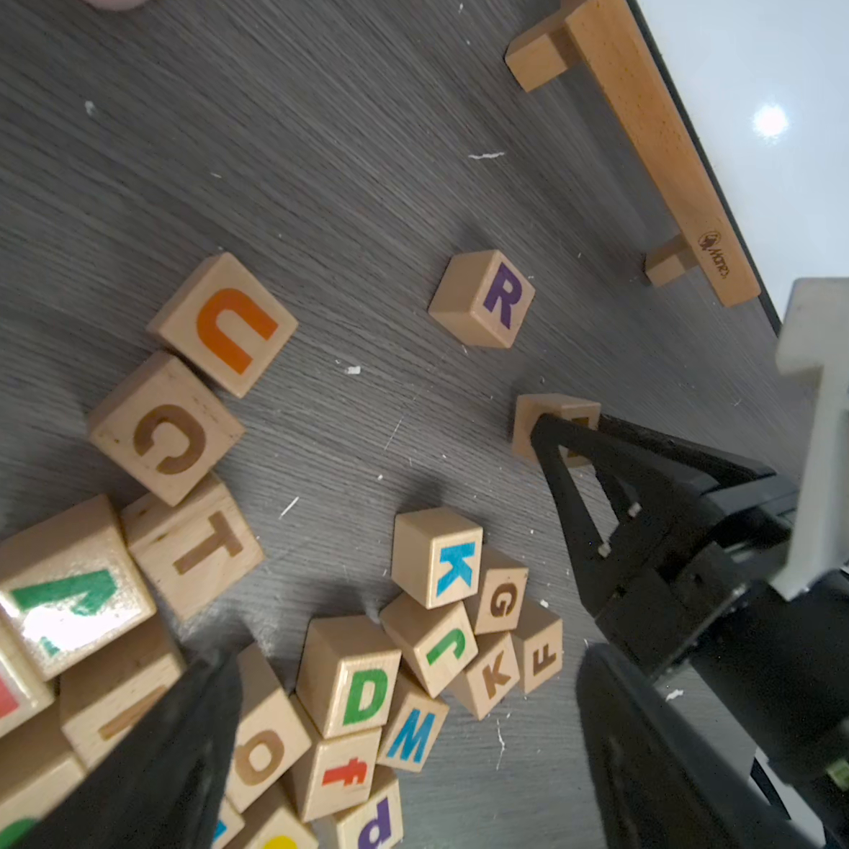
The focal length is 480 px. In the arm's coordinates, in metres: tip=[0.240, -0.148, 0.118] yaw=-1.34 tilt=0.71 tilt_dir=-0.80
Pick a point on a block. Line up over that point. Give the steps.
Block: at (222, 322)
Where the gripper would land: (260, 546)
Offset right in the image ≈ -0.009 m
Offset up in the image ≈ 0.066 m
Image right, in the arm's axes = (cos(yaw), sin(yaw)) = (cos(-1.34), sin(-1.34)) = (0.229, -0.973)
Image up, in the arm's axes = (-sin(yaw), cos(yaw)) = (0.973, 0.229)
Move = offset right · image right + offset up · image up = -0.009 · (0.229, -0.973) + 0.066 · (0.973, 0.229) = (0.062, 0.024) m
Goal = tip + move = (0.240, -0.148) + (0.062, 0.024) = (0.302, -0.124) m
Distance to move = √(0.062² + 0.024²) = 0.066 m
Lined up before moving (within 0.02 m)? 0.066 ≥ 0.02, so no
